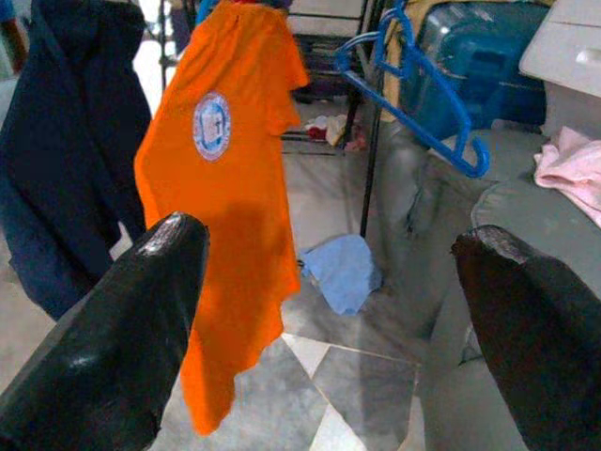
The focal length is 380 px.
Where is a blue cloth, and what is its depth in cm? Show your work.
Location: (345, 272)
Edge pixels: (327, 243), (359, 308)
Apparent size = sqrt((359 - 327)^2 + (308 - 243)^2) = 72 px
Real size ≈ 21.7 cm
Distance from the camera = focal length * real size / apparent size = 380 * 21.7 / 72 = 114.5 cm
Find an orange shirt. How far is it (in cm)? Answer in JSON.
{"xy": [209, 157], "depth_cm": 45.8}
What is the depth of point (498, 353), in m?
0.08
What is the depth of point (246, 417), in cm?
83.1
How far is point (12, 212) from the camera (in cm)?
39.2
